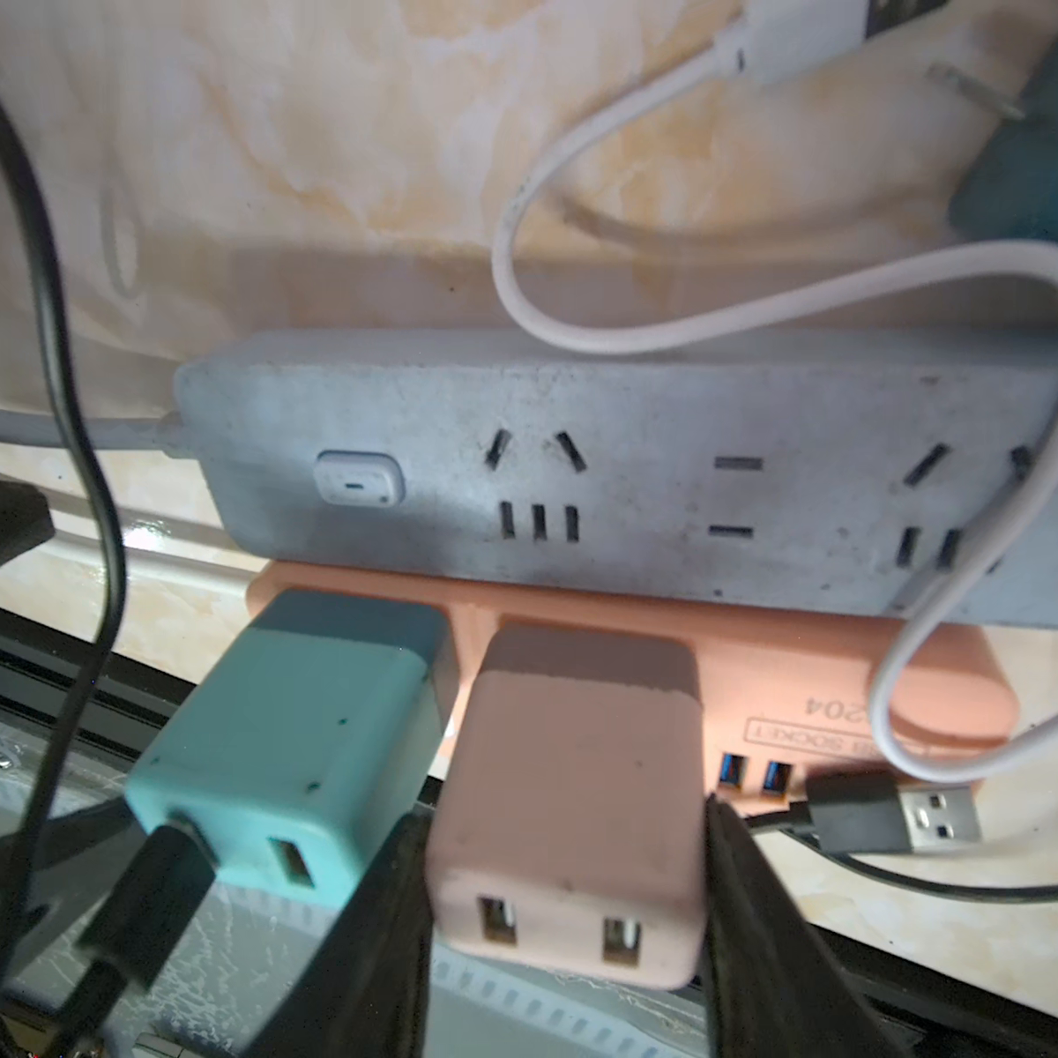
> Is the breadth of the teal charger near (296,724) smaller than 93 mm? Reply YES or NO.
YES
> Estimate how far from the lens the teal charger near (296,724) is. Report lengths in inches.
About 4.0 in from the camera.
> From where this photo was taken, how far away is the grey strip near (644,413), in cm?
I'd estimate 10.1 cm.
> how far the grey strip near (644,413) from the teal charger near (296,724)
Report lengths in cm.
roughly 7.8 cm
